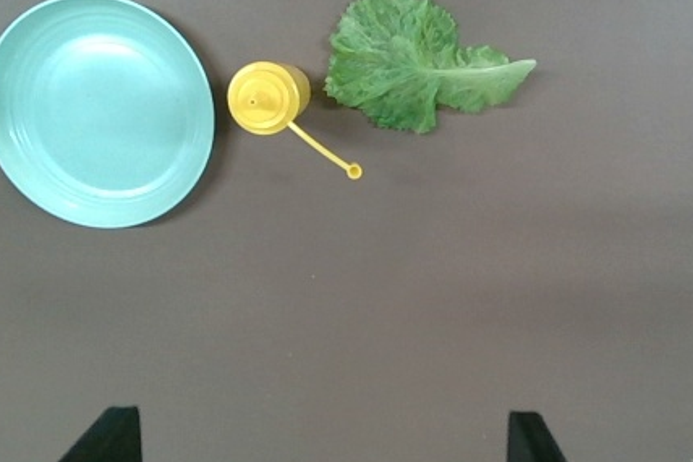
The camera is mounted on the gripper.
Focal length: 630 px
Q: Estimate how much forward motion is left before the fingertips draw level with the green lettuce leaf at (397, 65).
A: Roughly 386 millimetres.
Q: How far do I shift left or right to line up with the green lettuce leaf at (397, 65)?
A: Roughly 36 millimetres to the right.
